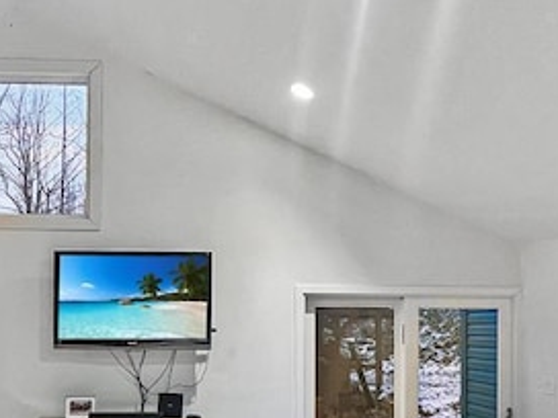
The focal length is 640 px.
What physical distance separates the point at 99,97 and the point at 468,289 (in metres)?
3.09

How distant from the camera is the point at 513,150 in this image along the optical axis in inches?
144

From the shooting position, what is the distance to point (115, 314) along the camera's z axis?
4.30 metres

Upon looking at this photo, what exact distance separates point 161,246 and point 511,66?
2608 millimetres

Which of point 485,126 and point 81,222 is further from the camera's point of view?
point 81,222

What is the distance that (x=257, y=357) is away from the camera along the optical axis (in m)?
4.62

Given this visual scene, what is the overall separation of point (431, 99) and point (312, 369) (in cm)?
221

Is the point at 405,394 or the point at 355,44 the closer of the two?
the point at 355,44

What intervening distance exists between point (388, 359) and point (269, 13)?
9.16 feet

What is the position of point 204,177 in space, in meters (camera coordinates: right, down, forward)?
(-0.57, -0.22, 4.75)

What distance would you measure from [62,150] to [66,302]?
120 centimetres

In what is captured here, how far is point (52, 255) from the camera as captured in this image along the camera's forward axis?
4.43 metres

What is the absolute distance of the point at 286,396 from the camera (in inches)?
182

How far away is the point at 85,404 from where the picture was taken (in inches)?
164

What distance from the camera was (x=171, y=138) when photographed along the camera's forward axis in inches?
187

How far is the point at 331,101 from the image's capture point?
396 cm

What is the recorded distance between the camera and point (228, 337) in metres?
4.60

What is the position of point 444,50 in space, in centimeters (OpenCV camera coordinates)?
(68, -67, 302)

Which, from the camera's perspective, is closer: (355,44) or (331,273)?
(355,44)

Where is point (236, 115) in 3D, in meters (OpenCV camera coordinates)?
(-0.34, -0.67, 4.86)

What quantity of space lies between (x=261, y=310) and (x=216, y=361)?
503 mm
